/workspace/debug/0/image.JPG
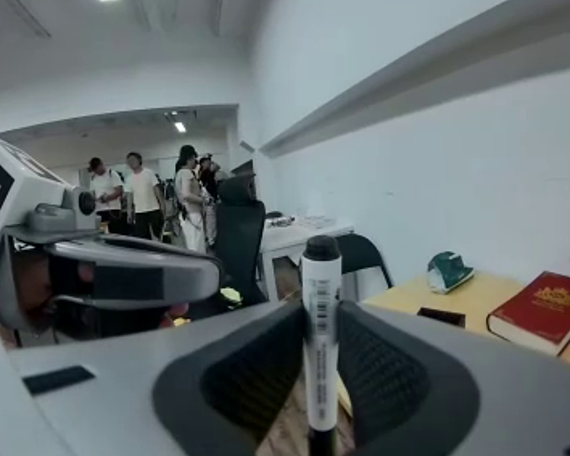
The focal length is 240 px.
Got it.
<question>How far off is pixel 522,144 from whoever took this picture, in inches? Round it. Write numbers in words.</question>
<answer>Eighteen inches</answer>
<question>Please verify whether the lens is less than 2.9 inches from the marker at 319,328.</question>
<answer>No</answer>
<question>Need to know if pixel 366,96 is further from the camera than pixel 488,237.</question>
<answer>Yes</answer>
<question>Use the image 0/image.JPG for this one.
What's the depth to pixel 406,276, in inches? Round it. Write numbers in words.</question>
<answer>Forty-three inches</answer>
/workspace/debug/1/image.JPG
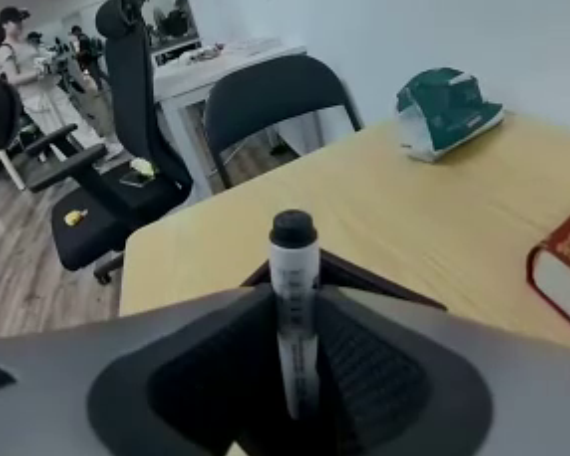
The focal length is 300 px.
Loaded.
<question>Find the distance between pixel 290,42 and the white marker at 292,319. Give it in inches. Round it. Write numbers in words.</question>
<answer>Fifty inches</answer>
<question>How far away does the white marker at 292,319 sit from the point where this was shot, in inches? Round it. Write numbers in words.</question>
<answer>Five inches</answer>
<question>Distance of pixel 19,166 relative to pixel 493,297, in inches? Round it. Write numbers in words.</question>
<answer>One hundred eighty-two inches</answer>
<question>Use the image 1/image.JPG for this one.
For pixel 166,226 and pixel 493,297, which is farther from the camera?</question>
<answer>Pixel 166,226</answer>
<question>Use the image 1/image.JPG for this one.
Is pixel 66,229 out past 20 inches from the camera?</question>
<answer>Yes</answer>
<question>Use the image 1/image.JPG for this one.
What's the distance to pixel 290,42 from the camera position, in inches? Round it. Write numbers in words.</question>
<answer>Forty-three inches</answer>
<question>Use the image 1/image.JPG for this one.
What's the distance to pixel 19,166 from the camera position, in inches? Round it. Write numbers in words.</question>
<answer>One hundred twenty-two inches</answer>
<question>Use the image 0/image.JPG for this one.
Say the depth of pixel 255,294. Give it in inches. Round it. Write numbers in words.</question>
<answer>Fifty-three inches</answer>
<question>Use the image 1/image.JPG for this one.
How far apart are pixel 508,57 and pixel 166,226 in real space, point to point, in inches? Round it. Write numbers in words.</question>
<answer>Twenty-three inches</answer>
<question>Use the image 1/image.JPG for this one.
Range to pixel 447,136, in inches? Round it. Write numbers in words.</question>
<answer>Thirteen inches</answer>
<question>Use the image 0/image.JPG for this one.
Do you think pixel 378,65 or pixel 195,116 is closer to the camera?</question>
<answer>Pixel 378,65</answer>
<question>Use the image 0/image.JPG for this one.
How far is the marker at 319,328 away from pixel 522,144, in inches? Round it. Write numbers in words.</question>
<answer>Thirty inches</answer>
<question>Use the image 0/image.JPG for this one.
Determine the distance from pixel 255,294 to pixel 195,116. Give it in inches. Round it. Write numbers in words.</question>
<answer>One hundred eighty-six inches</answer>
